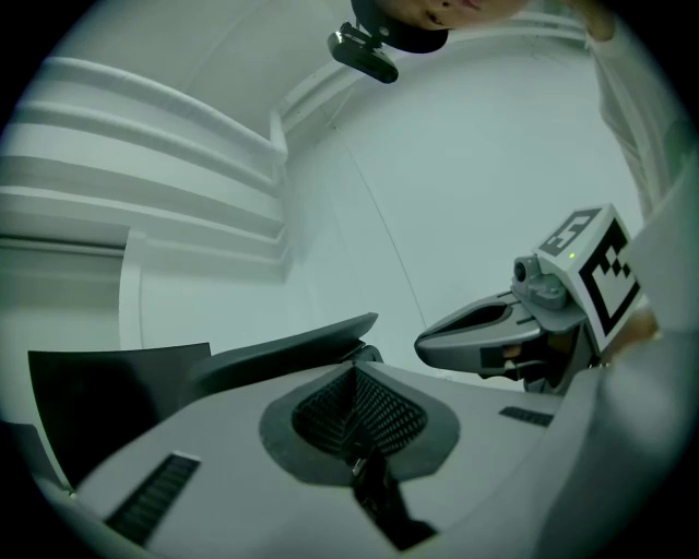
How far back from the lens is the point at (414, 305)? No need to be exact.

I'd estimate 0.86 m.

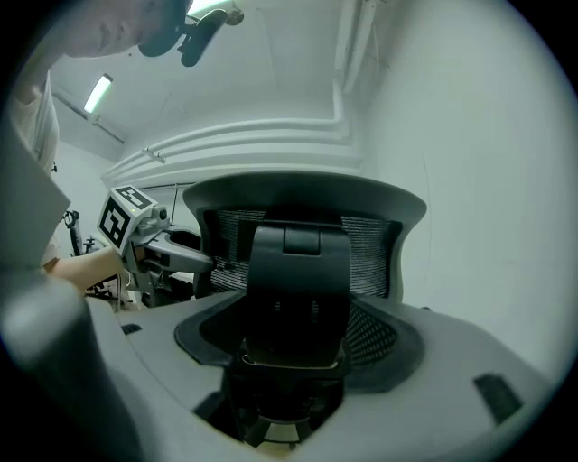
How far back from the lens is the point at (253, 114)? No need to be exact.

I'd estimate 1.32 m.

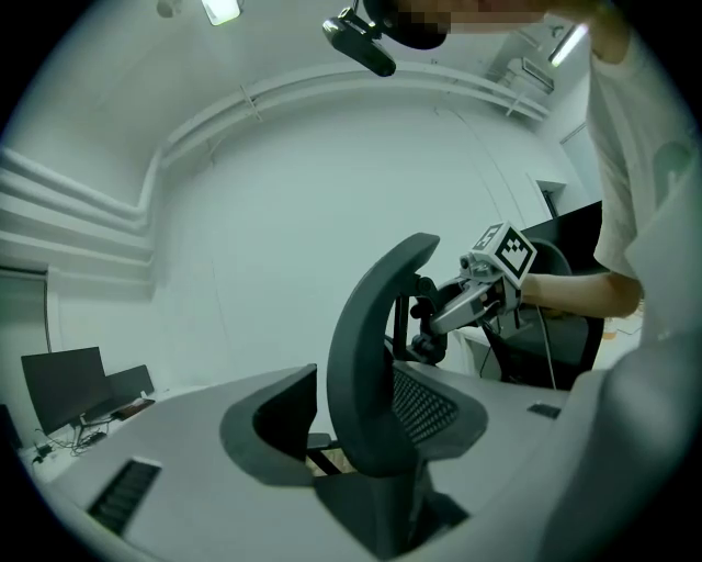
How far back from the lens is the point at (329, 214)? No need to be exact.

I'd estimate 1.11 m.

